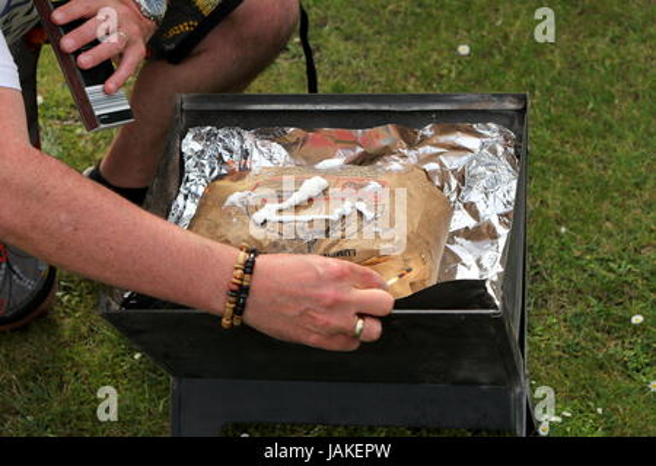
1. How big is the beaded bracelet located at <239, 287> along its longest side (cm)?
about 6.7 centimeters
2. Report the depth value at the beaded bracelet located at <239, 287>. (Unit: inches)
about 43.9 inches
